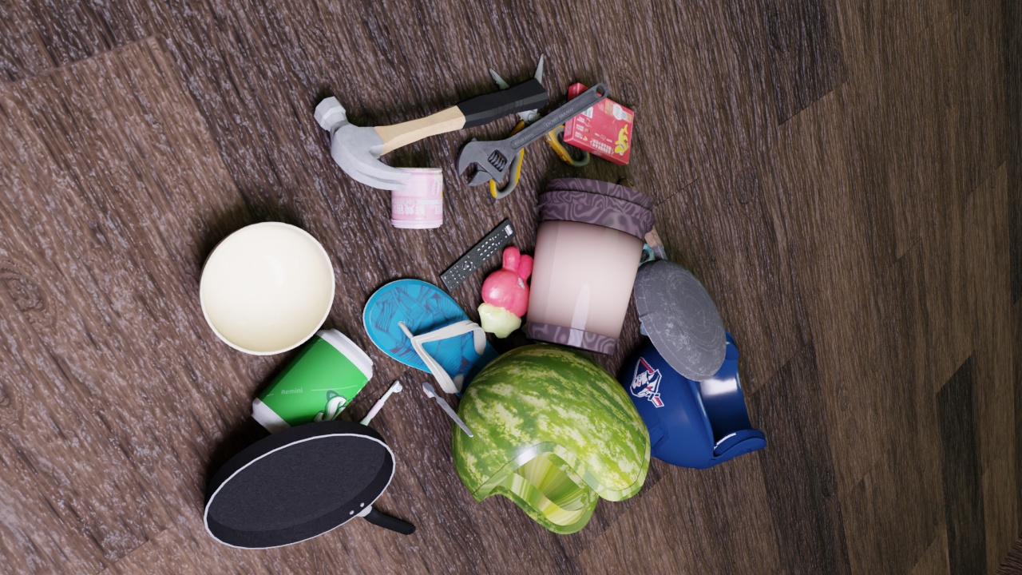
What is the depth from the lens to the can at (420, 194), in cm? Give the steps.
Edge pixels: (417, 167), (417, 229)
Physical size across the view ~ 8.0 cm
Size in pixels = 229 - 167 = 62 px
Focal length ~ 730 px
Distance = focal length * physical size / size in pixels = 730 * 8.0 / 62 = 94.2 cm
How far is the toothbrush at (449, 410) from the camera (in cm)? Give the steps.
Edge pixels: (422, 383), (471, 437)
Physical size across the view ~ 9.5 cm
Size in pixels = sqrt((471 - 422)**2 + (437 - 383)**2) = 73 px
Distance = focal length * physical size / size in pixels = 730 * 9.5 / 73 = 95.0 cm
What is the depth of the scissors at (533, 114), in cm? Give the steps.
Edge pixels: (493, 68), (494, 198)
Physical size across the view ~ 19.2 cm
Size in pixels = sqrt((494 - 493)**2 + (198 - 68)**2) = 130 px
Distance = focal length * physical size / size in pixels = 730 * 19.2 / 130 = 107.8 cm
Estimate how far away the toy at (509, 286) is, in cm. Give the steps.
Edge pixels: (513, 245), (498, 338)
Physical size across the view ~ 13.8 cm
Size in pixels = sqrt((513 - 498)**2 + (338 - 245)**2) = 94 px
Distance = focal length * physical size / size in pixels = 730 * 13.8 / 94 = 107.2 cm
